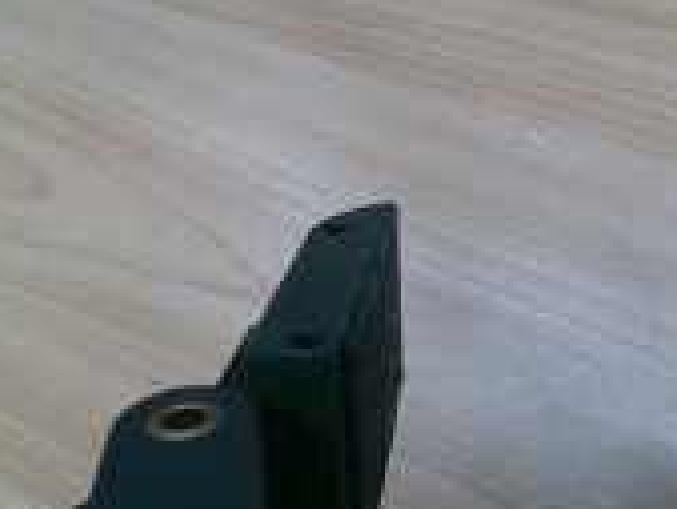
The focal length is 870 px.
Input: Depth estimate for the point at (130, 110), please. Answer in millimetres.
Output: 170 mm
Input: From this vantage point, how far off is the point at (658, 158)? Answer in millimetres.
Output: 142 mm
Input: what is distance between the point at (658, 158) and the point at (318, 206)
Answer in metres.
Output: 0.059 m
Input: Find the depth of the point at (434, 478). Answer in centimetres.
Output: 11.9 cm
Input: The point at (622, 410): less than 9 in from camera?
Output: yep
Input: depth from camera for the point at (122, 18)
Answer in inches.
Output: 7.3 in
